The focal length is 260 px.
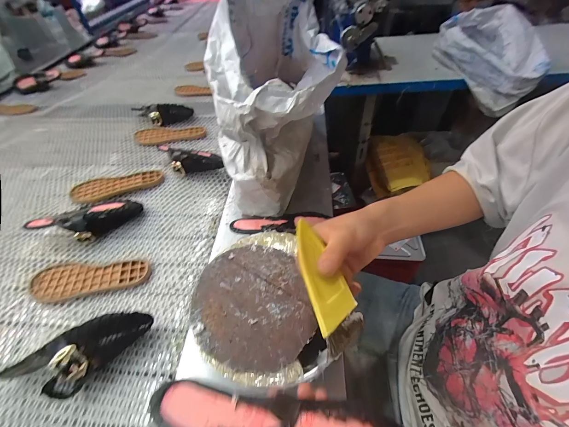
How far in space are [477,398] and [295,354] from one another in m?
0.196

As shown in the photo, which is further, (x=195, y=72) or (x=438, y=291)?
(x=195, y=72)

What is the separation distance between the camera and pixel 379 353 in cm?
49.2

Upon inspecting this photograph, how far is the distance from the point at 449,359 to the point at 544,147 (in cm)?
27.6

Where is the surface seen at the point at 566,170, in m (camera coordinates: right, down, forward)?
(0.273, -0.042, 0.250)

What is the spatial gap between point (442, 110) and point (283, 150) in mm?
1275

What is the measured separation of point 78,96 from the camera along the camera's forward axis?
3.387 feet

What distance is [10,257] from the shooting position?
21.65 inches

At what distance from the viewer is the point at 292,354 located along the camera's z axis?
326mm

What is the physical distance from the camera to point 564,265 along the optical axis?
7.91 inches

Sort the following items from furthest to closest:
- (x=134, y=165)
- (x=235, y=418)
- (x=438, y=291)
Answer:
(x=134, y=165) → (x=438, y=291) → (x=235, y=418)

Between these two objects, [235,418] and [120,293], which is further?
[120,293]

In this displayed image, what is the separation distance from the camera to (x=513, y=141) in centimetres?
32.3

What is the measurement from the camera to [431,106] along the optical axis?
4.468 ft

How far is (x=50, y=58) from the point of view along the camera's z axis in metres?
1.407

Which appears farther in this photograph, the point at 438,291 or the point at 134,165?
the point at 134,165

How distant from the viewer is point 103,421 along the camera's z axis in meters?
0.364

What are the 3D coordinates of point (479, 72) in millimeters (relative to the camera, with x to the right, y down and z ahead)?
(646, -469, 853)

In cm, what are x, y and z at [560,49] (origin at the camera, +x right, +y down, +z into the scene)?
(116.7, -69.5, 109.0)

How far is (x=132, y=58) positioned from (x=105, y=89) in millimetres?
311

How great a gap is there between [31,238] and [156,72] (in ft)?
2.893

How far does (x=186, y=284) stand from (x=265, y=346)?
0.231m

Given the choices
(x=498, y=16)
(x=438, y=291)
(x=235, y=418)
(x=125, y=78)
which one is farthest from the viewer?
(x=125, y=78)
